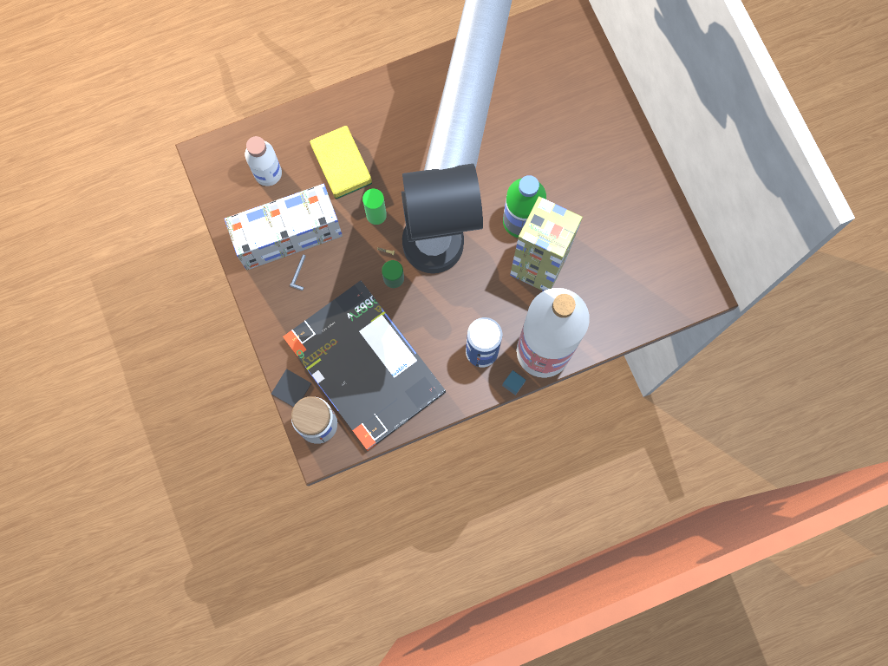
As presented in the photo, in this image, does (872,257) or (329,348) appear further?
(872,257)

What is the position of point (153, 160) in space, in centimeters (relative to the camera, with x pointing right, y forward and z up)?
(-75.0, 275.0, 44.4)

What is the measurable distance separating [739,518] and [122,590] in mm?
1534

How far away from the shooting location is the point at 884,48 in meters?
2.817

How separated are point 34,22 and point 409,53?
1003mm

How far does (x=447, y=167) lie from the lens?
1231 millimetres

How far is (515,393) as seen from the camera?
170.3 cm

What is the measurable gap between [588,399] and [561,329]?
117.4 cm

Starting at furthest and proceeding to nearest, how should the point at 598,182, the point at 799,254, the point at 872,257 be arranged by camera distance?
the point at 872,257
the point at 598,182
the point at 799,254

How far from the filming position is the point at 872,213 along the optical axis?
271.7 centimetres

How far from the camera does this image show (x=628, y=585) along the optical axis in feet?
4.171

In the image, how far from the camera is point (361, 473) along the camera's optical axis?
8.446 ft

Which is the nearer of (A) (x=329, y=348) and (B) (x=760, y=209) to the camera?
(B) (x=760, y=209)

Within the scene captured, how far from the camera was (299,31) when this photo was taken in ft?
9.281

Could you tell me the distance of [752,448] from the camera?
2.587 metres

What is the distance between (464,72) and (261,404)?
1.480 m

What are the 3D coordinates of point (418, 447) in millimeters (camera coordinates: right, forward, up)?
(-62, 2588, -279)
